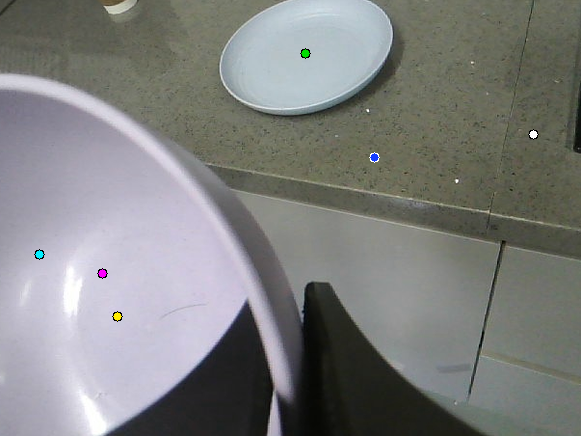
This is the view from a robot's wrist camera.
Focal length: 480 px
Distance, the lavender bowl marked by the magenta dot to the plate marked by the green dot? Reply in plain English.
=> The lavender bowl marked by the magenta dot and the plate marked by the green dot sit about 544 millimeters from each other.
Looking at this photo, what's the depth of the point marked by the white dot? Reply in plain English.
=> The z-distance from the camera to the point marked by the white dot is 479 millimeters.
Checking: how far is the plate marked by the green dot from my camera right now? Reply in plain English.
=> The photo places the plate marked by the green dot at a depth of 632 millimeters.
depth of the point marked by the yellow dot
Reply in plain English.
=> The camera is separated from the point marked by the yellow dot by 148 millimeters.
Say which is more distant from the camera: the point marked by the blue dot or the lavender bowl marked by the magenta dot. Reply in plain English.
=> Of the two, the point marked by the blue dot and the lavender bowl marked by the magenta dot, the farther is the point marked by the blue dot.
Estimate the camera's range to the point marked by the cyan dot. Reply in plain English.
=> From the lens, the point marked by the cyan dot is about 150 millimeters away.
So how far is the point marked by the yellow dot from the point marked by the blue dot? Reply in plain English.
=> The actual distance between the point marked by the yellow dot and the point marked by the blue dot is close to 402 millimeters.
